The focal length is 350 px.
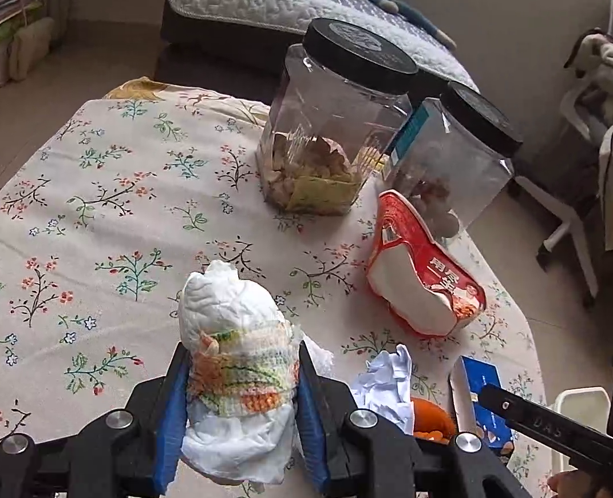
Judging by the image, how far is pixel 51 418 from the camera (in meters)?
0.159

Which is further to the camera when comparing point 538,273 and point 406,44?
point 538,273

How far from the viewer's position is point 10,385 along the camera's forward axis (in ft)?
0.513

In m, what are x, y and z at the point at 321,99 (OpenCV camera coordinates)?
(0.014, -0.110, 0.247)

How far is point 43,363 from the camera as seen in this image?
0.176 m

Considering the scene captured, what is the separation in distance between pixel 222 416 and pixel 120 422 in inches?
1.28

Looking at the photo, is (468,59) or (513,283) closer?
(513,283)

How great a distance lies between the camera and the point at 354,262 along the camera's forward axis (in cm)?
32.4

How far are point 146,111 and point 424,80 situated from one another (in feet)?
1.406

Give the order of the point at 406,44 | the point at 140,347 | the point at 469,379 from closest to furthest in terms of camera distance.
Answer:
the point at 140,347
the point at 469,379
the point at 406,44

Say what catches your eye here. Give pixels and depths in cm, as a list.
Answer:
- bed [305, 3]: 46.5 cm
- floral tablecloth [89, 243]: 24.1 cm
- crumpled white tissue wad [234, 346]: 9.8 cm

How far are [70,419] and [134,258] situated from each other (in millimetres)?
132

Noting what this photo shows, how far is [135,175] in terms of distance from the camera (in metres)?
0.291

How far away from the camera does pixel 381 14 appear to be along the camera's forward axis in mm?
560

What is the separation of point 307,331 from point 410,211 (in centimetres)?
15.1

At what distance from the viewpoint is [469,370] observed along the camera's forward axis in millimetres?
279

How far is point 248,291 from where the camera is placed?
0.108 meters

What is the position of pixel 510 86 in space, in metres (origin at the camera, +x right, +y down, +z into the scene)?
(0.805, -0.612, 1.077)
